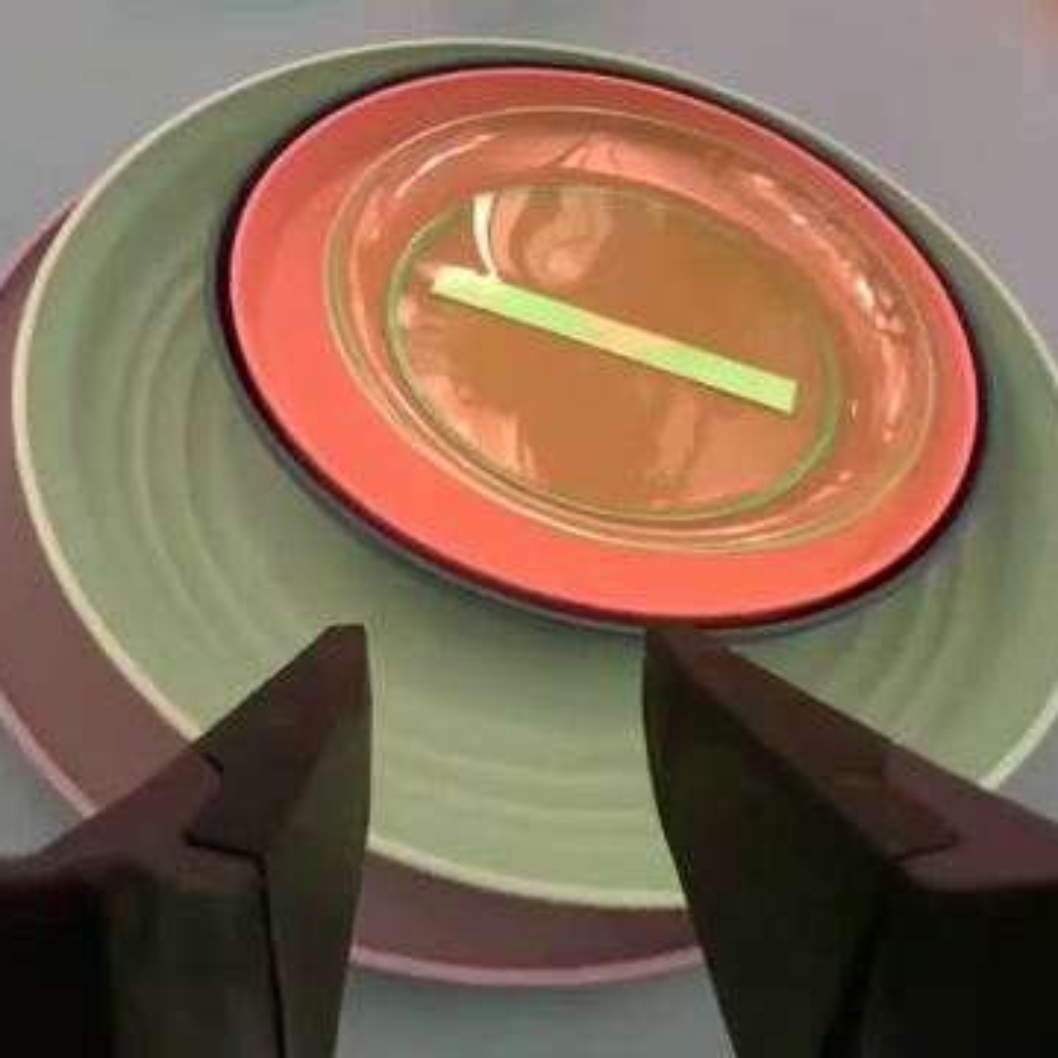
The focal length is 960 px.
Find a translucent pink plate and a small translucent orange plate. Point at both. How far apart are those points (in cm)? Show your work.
Translucent pink plate: pixel (459, 936), depth: about 18.0 cm
Small translucent orange plate: pixel (598, 336), depth: about 26.1 cm
Offset across the image: about 13.6 cm
Depth offset = 26.1 - 18.0 = 8.1 cm
Total distance = sqrt(offset across the image^2 + depth offset^2) = sqrt(13.6^2 + 8.1^2) = 15.8 cm
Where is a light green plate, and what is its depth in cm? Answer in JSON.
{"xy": [207, 562], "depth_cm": 21.5}
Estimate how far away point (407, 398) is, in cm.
23.0
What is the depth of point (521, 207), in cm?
27.1
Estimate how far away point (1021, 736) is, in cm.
18.3
